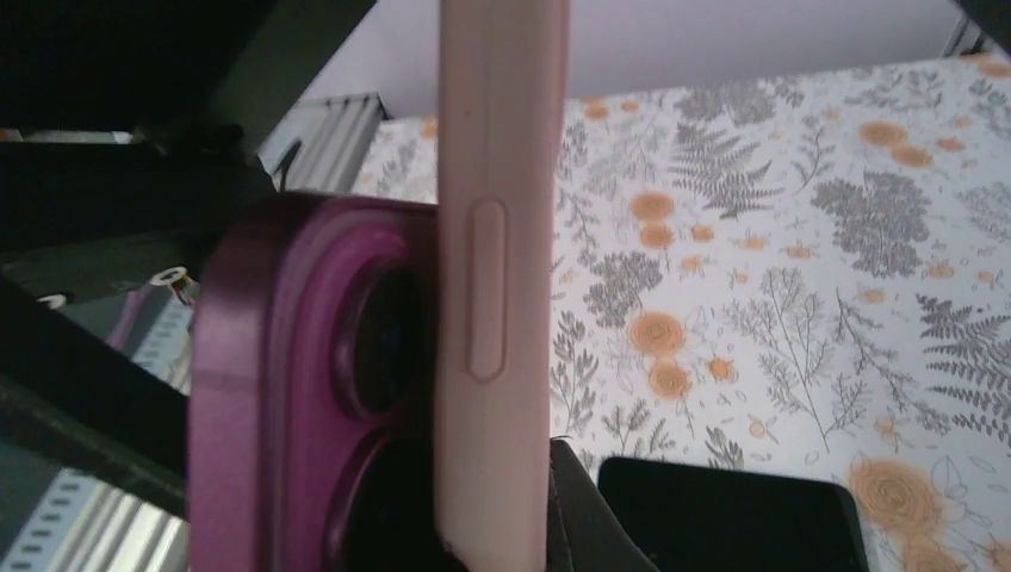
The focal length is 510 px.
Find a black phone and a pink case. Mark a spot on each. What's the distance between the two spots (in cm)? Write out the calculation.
Black phone: pixel (711, 518), depth ≈ 30.0 cm
Pink case: pixel (503, 47), depth ≈ 4.7 cm
Difference in the image plane ≈ 19.8 cm
Depth difference = 30.0 − 4.7 = 25.3 cm
Straight-line distance = √(difference in the image plane² + depth difference²) = √(19.8² + 25.3²) = 32.1 cm
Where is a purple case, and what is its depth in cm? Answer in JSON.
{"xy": [310, 399], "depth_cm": 4.5}
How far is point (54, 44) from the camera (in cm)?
7.3
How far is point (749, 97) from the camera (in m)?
0.568
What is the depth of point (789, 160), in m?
0.492
